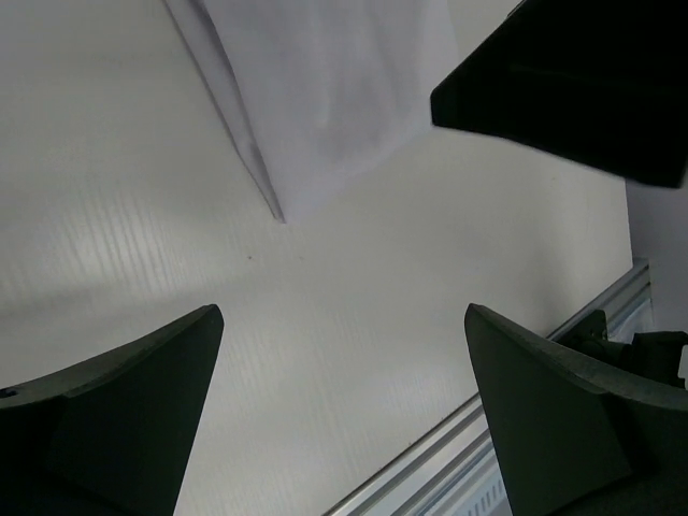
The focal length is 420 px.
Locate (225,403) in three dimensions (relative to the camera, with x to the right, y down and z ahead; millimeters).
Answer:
(-70, 90, 272)

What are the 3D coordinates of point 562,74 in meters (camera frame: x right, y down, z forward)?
(0.060, -0.049, 0.107)

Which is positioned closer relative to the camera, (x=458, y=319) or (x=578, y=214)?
(x=458, y=319)

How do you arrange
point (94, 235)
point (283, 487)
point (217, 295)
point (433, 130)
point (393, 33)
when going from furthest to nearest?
point (433, 130) > point (393, 33) > point (283, 487) > point (217, 295) > point (94, 235)

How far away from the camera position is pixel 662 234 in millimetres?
680

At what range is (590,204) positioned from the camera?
0.57 m

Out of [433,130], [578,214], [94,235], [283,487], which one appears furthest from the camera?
[578,214]

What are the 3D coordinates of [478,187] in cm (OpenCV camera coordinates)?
(14.6, -7.7, 42.0)

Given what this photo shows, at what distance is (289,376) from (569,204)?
0.44 meters

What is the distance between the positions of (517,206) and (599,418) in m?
0.43

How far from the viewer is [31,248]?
214mm

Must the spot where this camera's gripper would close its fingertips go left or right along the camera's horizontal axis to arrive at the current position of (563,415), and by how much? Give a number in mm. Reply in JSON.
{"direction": "right", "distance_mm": 48}

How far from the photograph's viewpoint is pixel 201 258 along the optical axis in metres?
0.26

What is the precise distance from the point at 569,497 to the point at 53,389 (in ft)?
0.33

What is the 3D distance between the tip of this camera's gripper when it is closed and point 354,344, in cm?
18.6

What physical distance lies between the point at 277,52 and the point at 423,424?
0.33 meters

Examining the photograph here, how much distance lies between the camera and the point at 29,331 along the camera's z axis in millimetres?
215

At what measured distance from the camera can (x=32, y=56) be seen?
212mm

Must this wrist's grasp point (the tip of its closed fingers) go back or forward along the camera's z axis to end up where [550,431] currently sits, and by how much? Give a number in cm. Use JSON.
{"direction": "back", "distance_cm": 6.3}

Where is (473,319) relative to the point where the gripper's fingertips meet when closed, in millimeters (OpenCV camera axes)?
(49, 2, -8)

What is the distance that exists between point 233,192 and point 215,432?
0.15m

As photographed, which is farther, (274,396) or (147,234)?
(274,396)

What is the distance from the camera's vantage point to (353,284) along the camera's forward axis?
32.7 centimetres

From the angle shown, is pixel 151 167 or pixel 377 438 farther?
pixel 377 438

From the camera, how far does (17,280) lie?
0.694 ft

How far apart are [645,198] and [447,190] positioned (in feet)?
1.64

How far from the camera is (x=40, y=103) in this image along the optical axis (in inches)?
8.43
